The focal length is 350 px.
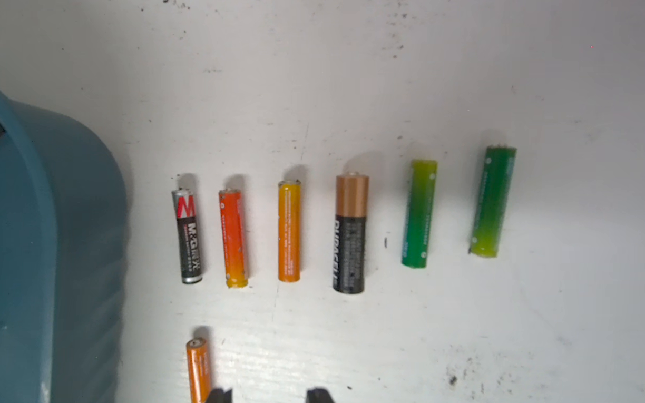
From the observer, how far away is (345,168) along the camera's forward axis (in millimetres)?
163

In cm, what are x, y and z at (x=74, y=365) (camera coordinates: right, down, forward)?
(-9.4, 5.8, 11.9)

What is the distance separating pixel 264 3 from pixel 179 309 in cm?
14.0

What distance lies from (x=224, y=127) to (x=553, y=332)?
0.549 feet

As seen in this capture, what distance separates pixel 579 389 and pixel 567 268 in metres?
0.051

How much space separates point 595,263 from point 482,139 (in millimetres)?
67

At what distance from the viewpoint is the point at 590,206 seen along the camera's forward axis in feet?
0.553

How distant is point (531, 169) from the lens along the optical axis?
166 millimetres

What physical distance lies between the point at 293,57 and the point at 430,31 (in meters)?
0.057

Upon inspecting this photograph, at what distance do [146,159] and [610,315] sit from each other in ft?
0.702

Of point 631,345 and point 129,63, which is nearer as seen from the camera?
point 129,63

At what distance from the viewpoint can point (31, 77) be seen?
0.154m

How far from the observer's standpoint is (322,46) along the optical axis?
15.8 cm

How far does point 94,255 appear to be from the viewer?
12.6 cm

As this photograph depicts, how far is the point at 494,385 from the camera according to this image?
0.579 ft

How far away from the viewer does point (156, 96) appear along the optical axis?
0.157 m

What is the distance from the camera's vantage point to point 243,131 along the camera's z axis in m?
0.160

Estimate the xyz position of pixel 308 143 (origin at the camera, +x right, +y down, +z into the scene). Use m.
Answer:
(-0.008, -0.024, 0.162)

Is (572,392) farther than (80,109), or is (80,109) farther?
(572,392)

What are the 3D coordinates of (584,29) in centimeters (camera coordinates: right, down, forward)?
(9.9, -6.3, 16.1)
